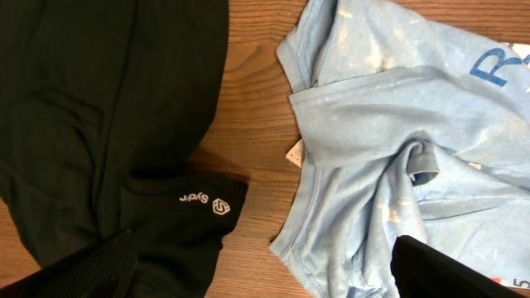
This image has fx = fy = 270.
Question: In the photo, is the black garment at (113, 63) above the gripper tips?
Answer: Yes.

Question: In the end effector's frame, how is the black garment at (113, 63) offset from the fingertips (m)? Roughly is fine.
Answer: Left 0.15m, then up 0.03m, then forward 0.20m.

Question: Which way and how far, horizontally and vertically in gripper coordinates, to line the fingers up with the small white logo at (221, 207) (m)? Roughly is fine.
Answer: Left 0.05m, then down 0.10m.

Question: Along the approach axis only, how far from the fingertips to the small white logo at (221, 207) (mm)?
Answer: 153mm.

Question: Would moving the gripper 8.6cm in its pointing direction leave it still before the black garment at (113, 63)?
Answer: Yes.

